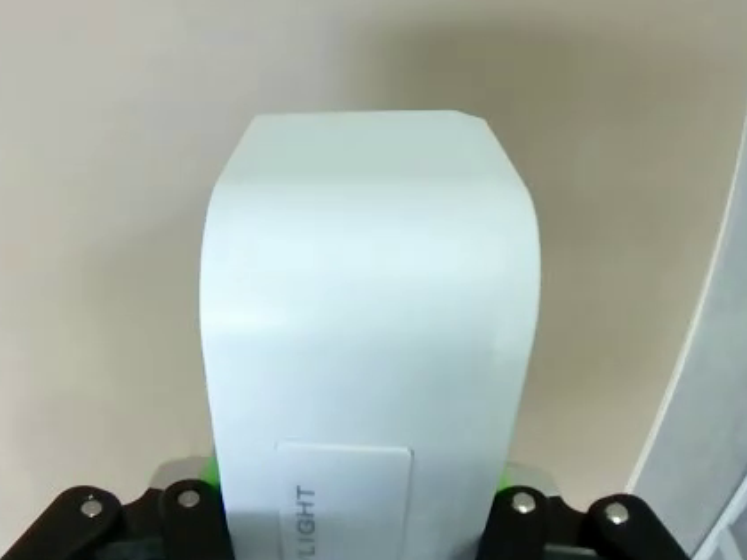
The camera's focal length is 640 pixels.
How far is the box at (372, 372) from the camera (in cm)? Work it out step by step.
Physical size ≈ 4.8 cm
Edge pixels: (205, 372), (525, 372)
Size in the image = 525 - 205 = 320 px
Depth = focal length × physical size / size in the image = 640 × 4.8 / 320 = 9.6 cm
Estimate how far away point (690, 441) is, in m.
1.280
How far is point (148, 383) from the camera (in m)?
0.291
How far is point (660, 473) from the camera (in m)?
1.326
